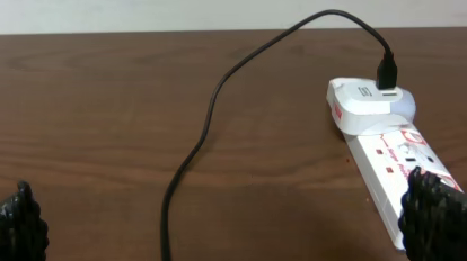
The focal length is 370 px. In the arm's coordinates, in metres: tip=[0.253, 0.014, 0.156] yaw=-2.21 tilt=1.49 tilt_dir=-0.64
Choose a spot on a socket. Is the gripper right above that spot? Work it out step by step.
Socket: pixel (386, 156)
Where the gripper would land: below the picture
Offset right in the picture ≈ 0.143 m
Offset up in the picture ≈ 0.176 m
Picture right, in the arm's axes = (cos(yaw), sin(yaw)) = (cos(-2.21), sin(-2.21)) = (-0.597, -0.803)
Picture up, in the arm's axes = (-sin(yaw), cos(yaw)) = (0.803, -0.597)
Move = offset right × picture right + offset up × picture up = 0.143 × (-0.597, -0.803) + 0.176 × (0.803, -0.597) = (0.056, -0.220) m
New position = tip + move = (0.253, 0.014) + (0.056, -0.220) = (0.309, -0.206) m
Length of the move = √(0.056² + (-0.220)²) = 0.227 m
Lined up (within 0.02 m)? 0.227 ≥ 0.02, so no
